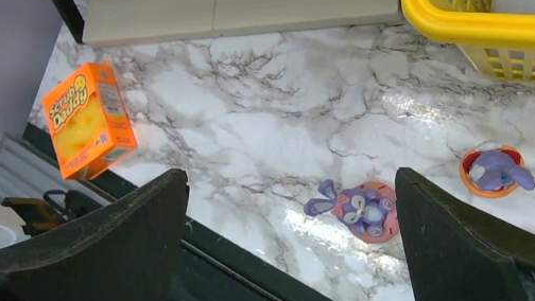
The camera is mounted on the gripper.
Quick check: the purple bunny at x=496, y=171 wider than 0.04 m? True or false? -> false
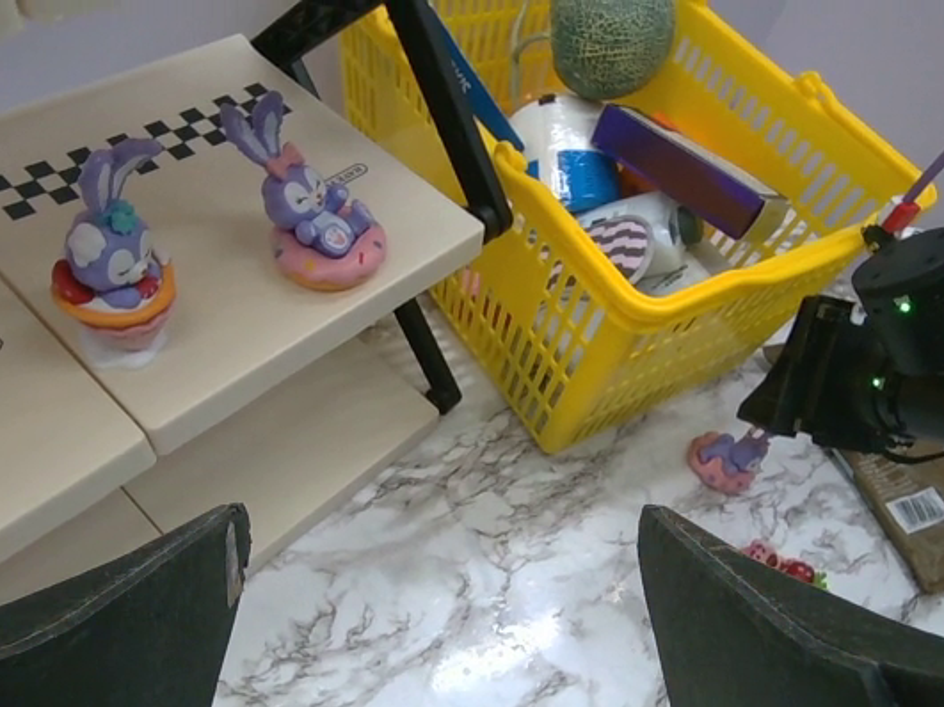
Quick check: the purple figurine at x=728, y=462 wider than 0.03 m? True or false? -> true
